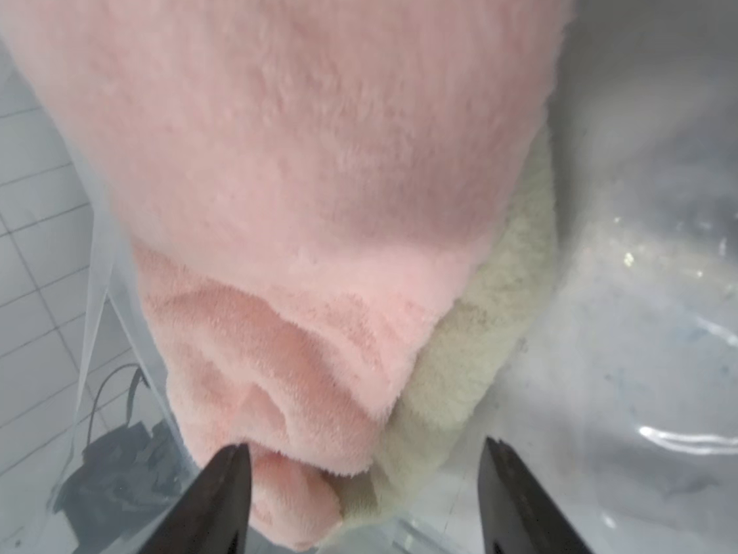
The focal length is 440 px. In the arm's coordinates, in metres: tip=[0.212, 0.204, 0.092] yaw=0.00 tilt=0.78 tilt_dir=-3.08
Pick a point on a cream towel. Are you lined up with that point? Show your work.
Cream towel: pixel (492, 327)
Going straight down, the gripper lands at: (498, 338)
Gap right in the picture ≈ -0.002 m
Gap up in the picture ≈ 0.003 m
Picture right, in the arm's axes = (cos(yaw), sin(yaw)) = (cos(0.00), sin(0.00)) = (1.000, 0.000)
Picture up, in the arm's axes = (-sin(yaw), cos(yaw)) = (0.000, 1.000)
Move = gap right × picture right + gap up × picture up = -0.002 × (1.000, 0.000) + 0.003 × (0.000, 1.000) = (-0.002, 0.003) m
New position = tip + move = (0.212, 0.204) + (-0.002, 0.003) = (0.210, 0.207) m
Distance to move = √((-0.002)² + 0.003²) = 0.004 m
Lined up (within 0.02 m)? 0.004 < 0.02, so yes
